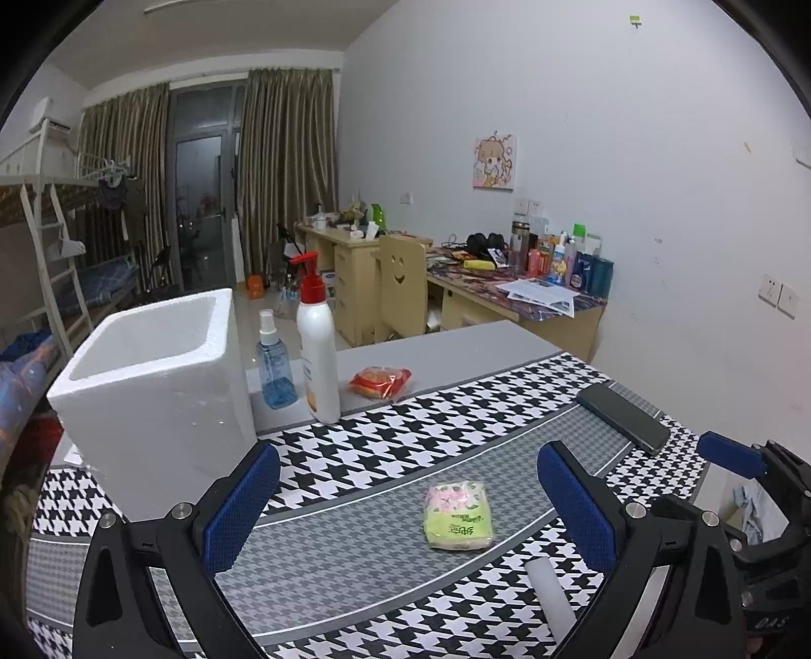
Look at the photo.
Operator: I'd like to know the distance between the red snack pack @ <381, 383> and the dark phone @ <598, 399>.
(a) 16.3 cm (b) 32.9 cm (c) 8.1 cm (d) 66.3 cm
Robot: (b) 32.9 cm
